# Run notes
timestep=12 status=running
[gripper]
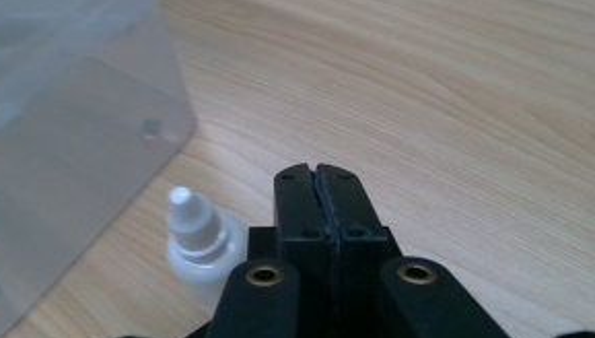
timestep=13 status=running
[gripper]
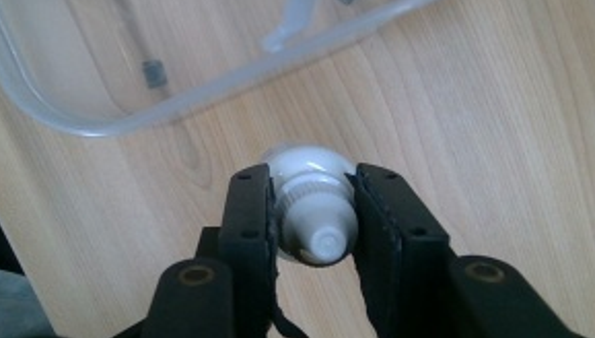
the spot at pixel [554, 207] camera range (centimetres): 28.4
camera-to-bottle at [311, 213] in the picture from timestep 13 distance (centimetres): 9.3
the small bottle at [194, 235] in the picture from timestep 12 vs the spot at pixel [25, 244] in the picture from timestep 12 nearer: small bottle at [194, 235] in the picture from timestep 12
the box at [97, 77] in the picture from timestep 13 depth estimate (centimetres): 24.6
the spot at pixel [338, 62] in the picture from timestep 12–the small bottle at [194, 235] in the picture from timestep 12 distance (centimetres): 17.9
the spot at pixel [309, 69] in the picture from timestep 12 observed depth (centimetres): 28.4
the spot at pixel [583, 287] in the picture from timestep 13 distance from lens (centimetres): 29.1
